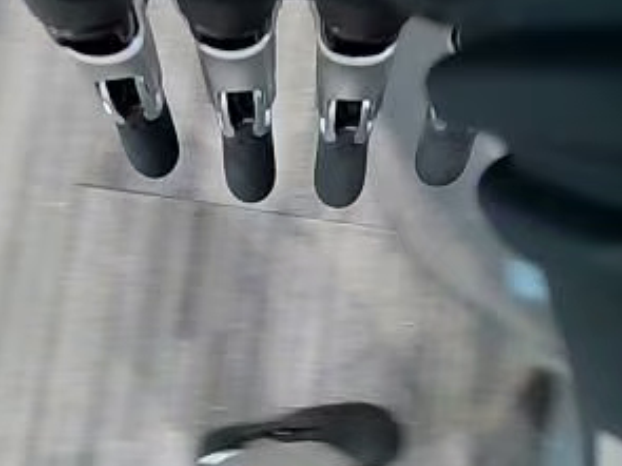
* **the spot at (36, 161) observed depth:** 57.5 centimetres
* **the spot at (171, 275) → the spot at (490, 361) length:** 29.0 centimetres
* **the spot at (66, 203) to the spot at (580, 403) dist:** 54.7 centimetres
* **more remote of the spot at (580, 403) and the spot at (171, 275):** The spot at (171, 275)
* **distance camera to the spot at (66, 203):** 57.1 centimetres
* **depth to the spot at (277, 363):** 56.1 centimetres
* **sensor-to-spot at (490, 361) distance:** 57.8 centimetres
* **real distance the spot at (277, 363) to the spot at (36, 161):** 27.0 centimetres
